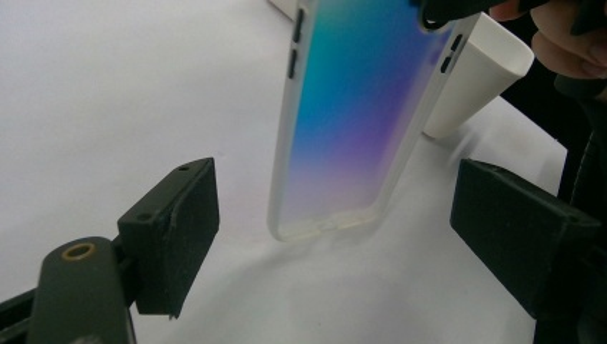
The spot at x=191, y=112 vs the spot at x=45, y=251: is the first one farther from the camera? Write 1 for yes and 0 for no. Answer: 1
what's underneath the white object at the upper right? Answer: a white tabletop
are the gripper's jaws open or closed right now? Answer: wide open
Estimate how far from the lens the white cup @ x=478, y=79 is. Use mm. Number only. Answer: 256
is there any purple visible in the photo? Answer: yes, there's purple in the colour gradient.
